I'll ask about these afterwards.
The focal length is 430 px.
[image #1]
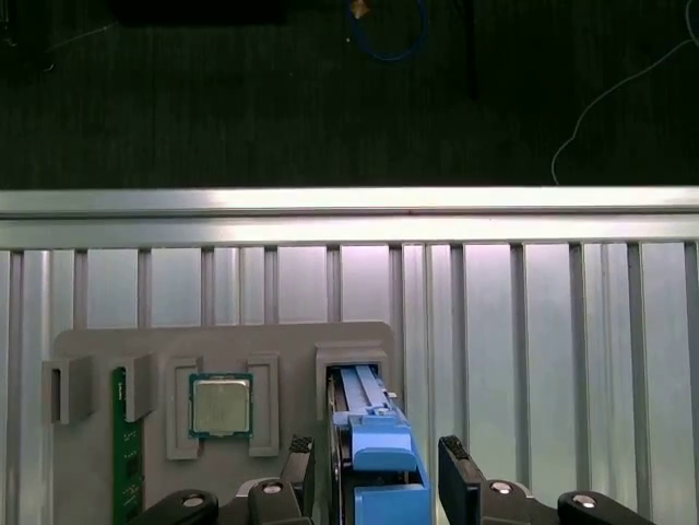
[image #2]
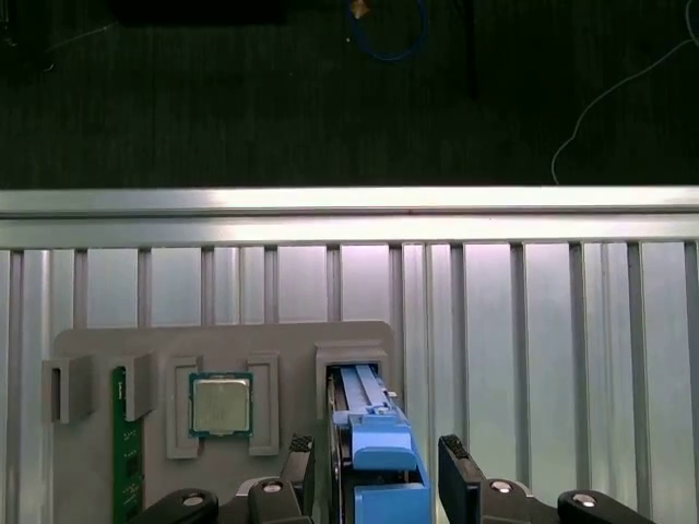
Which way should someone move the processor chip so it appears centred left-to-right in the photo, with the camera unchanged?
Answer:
right
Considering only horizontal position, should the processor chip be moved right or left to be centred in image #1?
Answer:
right
